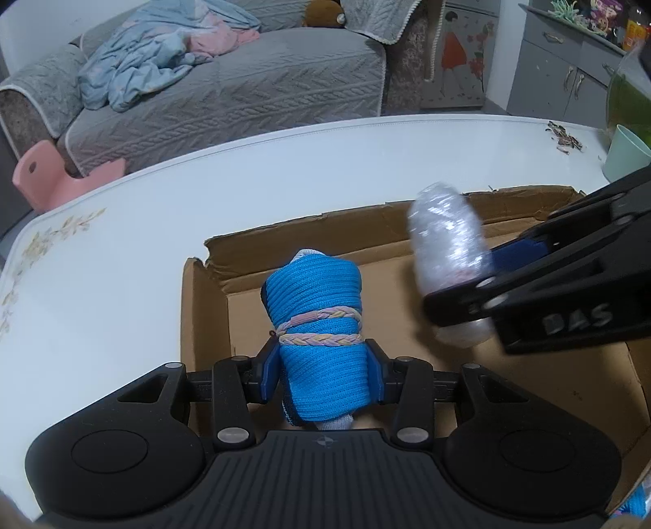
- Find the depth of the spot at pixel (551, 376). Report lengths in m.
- 0.157 m
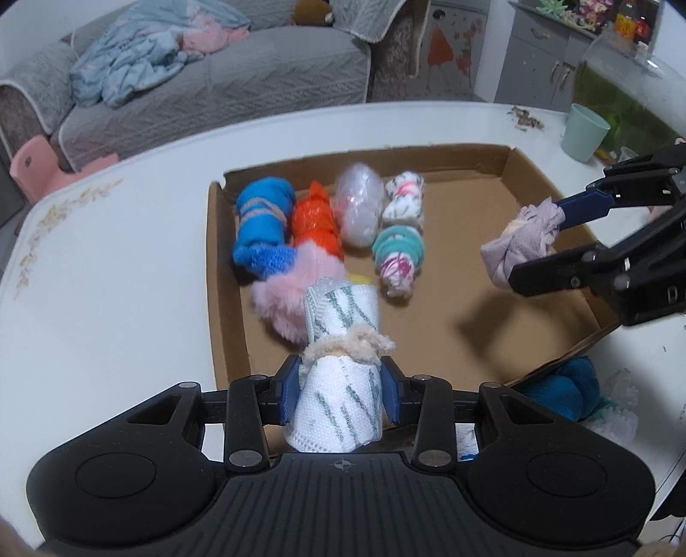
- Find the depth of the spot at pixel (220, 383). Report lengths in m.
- 0.157 m
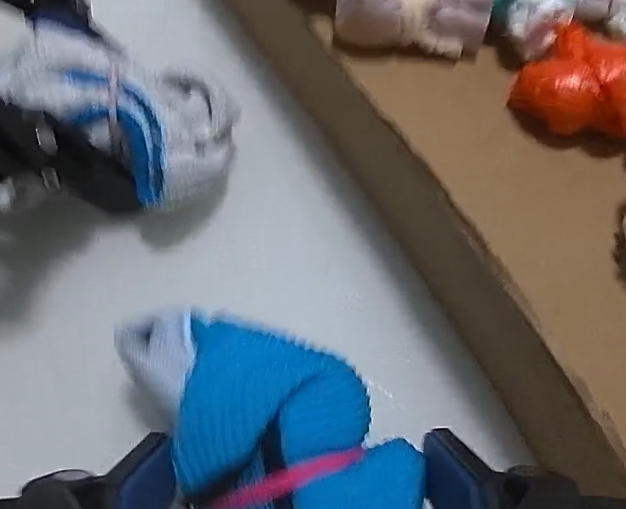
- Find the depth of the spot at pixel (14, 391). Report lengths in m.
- 0.178 m
